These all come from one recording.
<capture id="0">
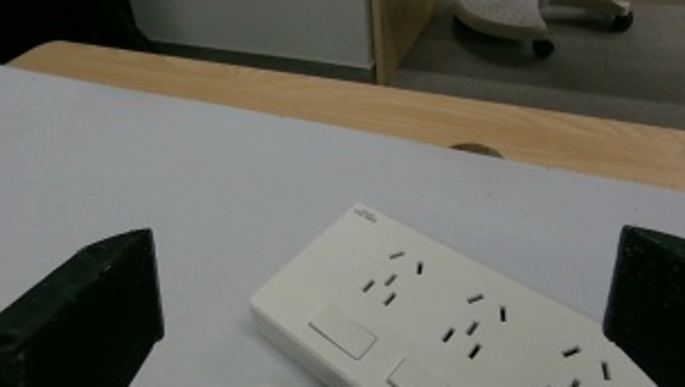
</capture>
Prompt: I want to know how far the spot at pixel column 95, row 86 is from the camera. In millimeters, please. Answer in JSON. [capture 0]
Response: {"answer_mm": 462}

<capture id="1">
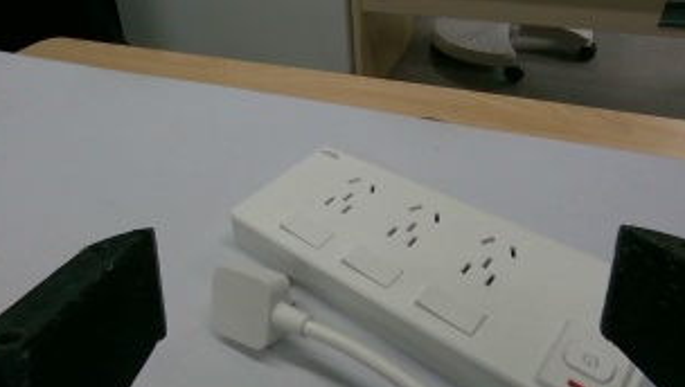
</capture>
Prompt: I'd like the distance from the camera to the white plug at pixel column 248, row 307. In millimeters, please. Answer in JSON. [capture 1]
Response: {"answer_mm": 224}

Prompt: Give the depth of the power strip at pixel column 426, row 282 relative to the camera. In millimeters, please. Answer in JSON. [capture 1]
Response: {"answer_mm": 230}

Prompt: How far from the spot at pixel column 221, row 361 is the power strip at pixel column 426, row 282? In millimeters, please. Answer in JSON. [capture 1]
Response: {"answer_mm": 105}

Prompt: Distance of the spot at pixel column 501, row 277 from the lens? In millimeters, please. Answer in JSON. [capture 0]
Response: {"answer_mm": 226}

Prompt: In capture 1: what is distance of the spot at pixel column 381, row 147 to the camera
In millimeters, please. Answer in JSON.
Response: {"answer_mm": 367}

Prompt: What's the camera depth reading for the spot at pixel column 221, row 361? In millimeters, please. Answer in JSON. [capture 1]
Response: {"answer_mm": 232}

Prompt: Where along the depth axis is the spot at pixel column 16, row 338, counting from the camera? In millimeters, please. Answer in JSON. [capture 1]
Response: {"answer_mm": 59}

